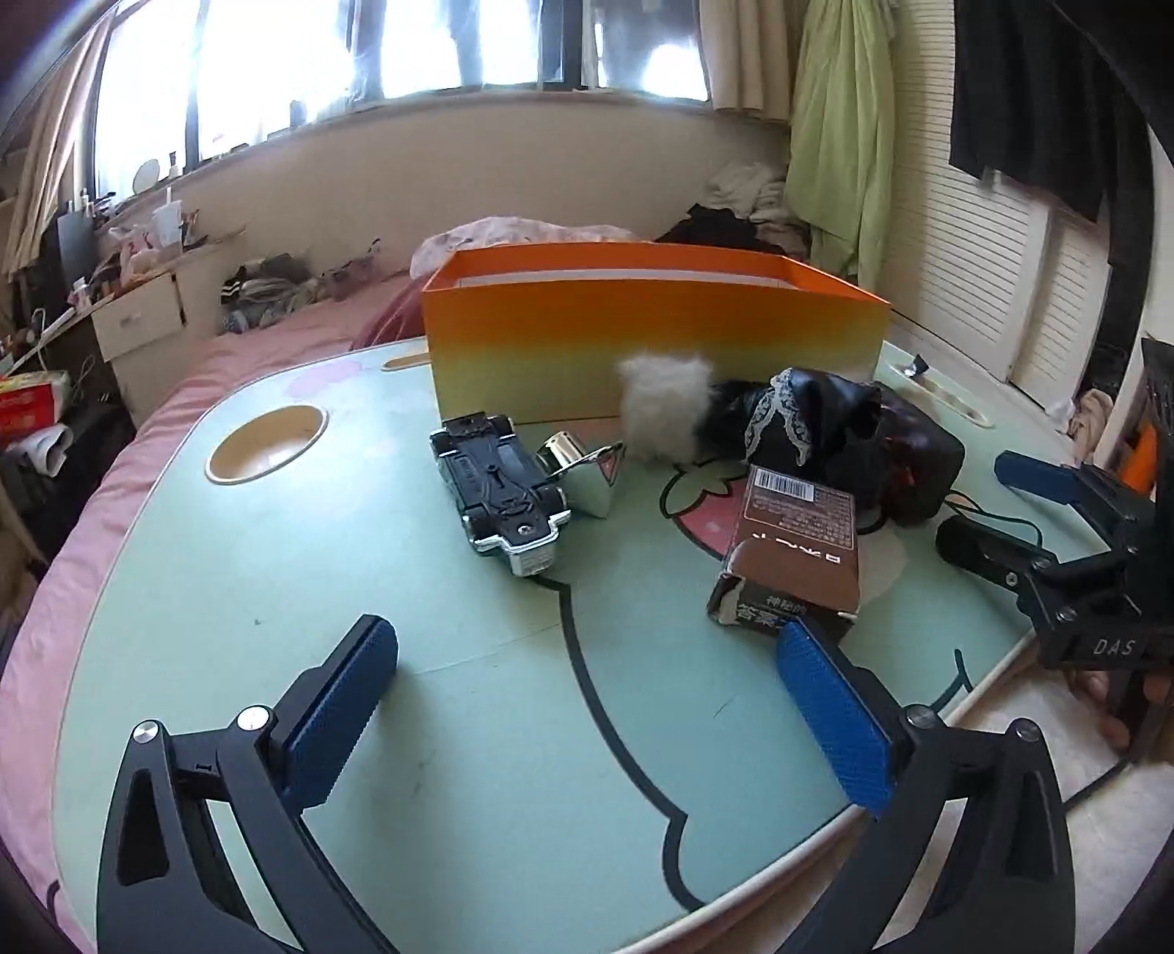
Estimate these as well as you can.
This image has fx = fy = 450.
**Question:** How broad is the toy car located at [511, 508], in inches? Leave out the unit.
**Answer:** 1.1

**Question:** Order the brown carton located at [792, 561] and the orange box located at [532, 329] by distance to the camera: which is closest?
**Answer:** brown carton

